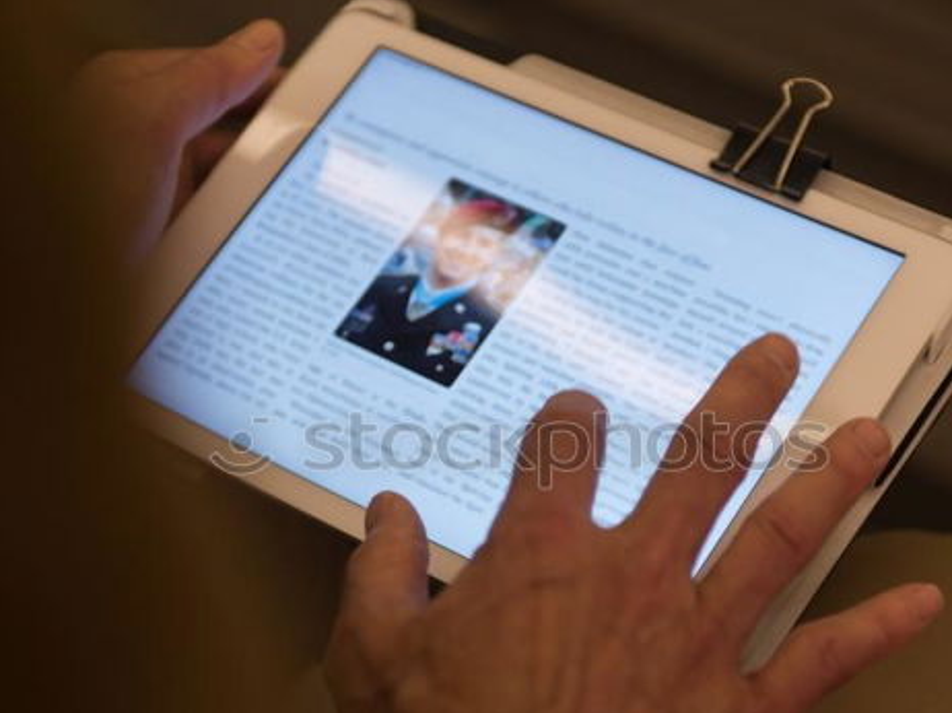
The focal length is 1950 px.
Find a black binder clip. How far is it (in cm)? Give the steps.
Location: (777, 149)
Opposite edges: (746, 182), (829, 89)
Apparent span = sqrt((829 - 746)^2 + (182 - 89)^2) = 125 px
Real span ≈ 4.2 cm
Depth = focal length * real span / apparent span = 1950 * 4.2 / 125 = 65.5 cm
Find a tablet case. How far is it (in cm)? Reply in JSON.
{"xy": [796, 182], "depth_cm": 66.0}
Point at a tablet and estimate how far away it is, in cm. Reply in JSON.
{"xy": [499, 289], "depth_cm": 67.3}
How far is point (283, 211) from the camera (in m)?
0.694
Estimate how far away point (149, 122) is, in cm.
69.5
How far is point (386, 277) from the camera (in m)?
0.682
